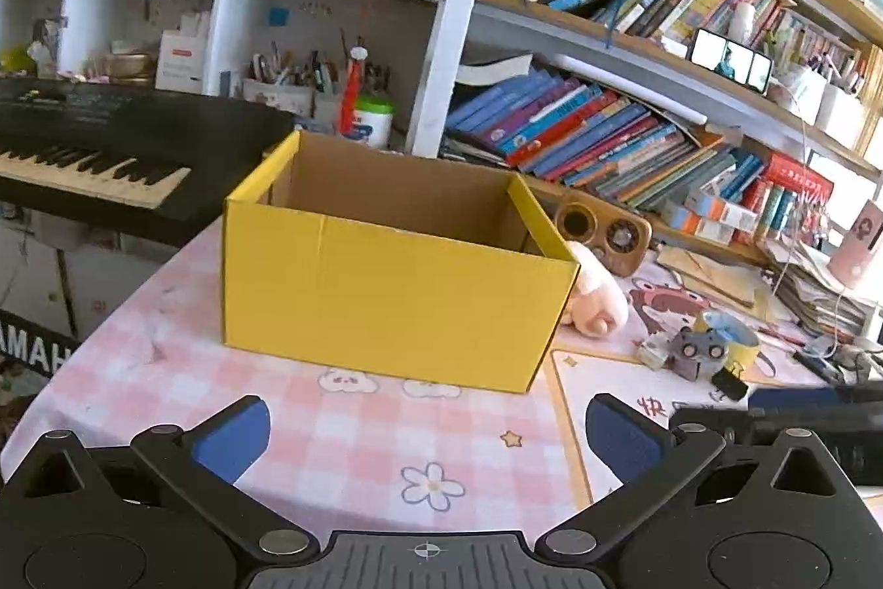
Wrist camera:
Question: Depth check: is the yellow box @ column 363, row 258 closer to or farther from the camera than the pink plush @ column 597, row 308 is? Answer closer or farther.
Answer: closer

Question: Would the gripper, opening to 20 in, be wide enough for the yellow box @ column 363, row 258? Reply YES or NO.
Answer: YES

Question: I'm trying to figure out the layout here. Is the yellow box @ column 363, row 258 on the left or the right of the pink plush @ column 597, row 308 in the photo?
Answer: left

